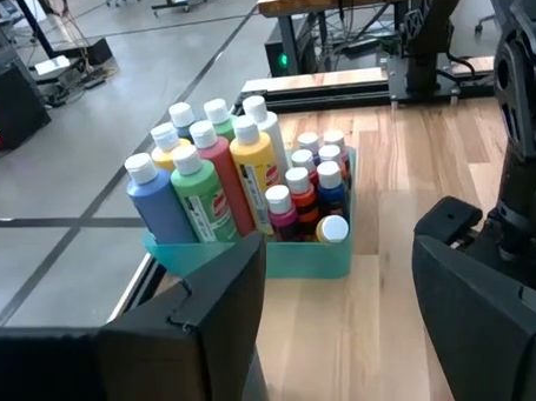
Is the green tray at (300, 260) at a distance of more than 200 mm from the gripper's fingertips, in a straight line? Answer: yes
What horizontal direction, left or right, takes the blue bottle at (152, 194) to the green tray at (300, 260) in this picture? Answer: right
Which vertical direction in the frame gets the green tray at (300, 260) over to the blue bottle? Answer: up
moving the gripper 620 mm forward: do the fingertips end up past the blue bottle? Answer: yes
